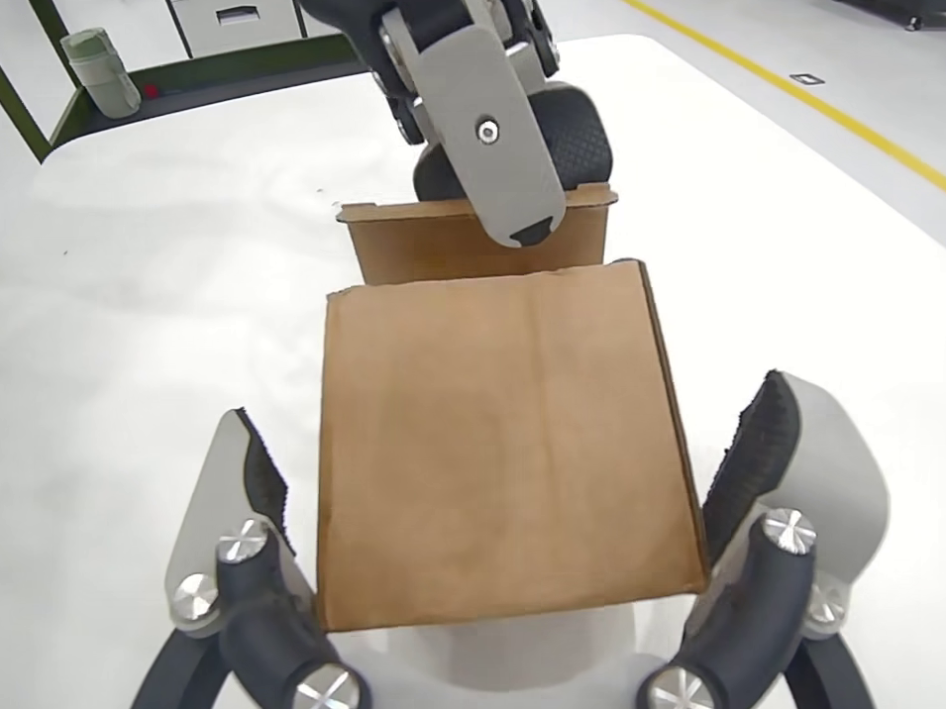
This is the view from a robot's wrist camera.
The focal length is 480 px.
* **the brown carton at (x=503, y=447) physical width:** 3.0 inches
